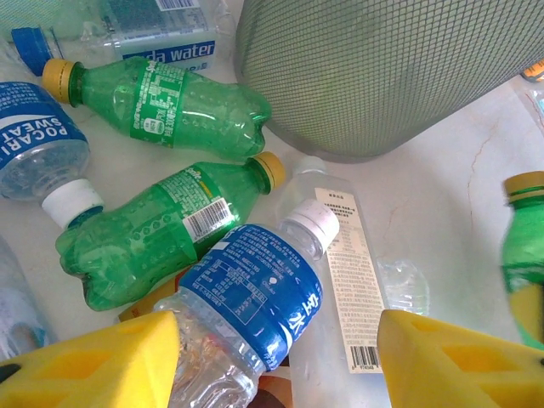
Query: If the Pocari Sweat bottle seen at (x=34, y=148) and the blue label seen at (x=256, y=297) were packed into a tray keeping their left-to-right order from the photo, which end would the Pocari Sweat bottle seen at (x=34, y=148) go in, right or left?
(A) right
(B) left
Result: (B) left
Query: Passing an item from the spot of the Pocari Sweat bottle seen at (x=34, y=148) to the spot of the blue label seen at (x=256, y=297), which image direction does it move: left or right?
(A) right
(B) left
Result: (A) right
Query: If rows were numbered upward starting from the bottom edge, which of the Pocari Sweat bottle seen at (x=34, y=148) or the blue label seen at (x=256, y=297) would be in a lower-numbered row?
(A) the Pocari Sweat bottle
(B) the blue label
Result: (B) the blue label
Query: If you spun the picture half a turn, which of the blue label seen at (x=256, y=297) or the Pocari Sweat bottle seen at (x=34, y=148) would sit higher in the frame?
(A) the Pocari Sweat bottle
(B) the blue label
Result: (B) the blue label
